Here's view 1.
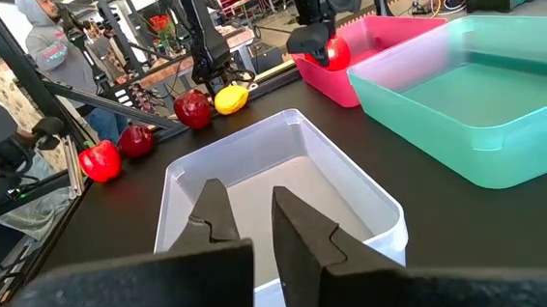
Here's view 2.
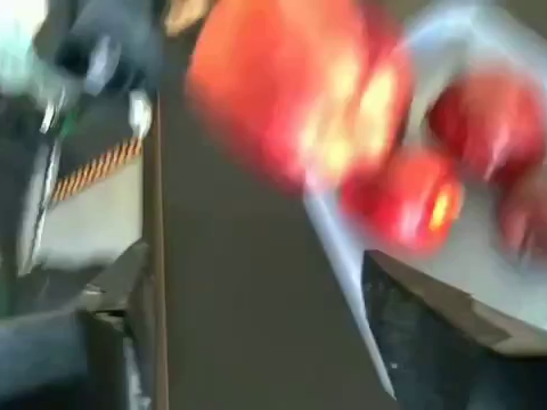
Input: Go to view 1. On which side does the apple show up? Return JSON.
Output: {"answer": "left"}
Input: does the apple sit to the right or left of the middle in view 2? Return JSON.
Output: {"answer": "right"}
